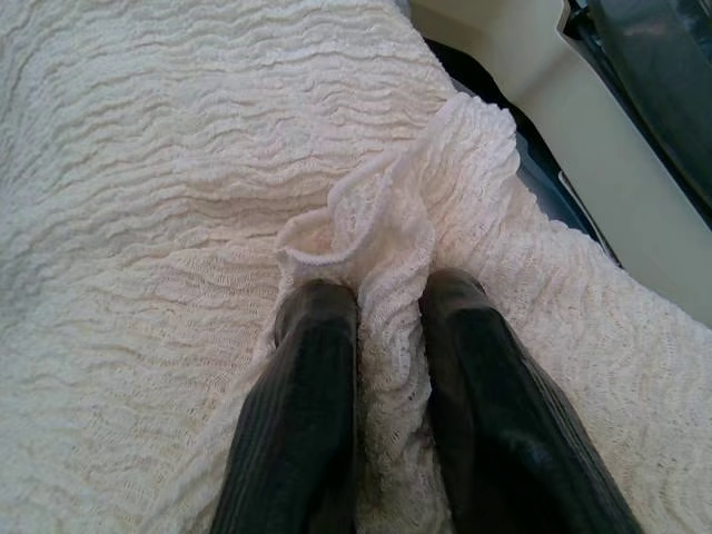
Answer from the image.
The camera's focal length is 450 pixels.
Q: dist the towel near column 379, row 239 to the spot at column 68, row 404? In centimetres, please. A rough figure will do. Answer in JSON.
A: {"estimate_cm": 7}
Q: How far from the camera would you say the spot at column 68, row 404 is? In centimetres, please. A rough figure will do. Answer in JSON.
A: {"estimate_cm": 9}
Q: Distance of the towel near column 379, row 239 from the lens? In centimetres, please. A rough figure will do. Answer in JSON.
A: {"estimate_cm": 8}
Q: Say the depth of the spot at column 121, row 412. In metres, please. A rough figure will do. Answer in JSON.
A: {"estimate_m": 0.09}
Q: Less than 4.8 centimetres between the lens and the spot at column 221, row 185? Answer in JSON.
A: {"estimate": false}
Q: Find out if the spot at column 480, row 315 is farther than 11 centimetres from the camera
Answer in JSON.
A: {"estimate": false}
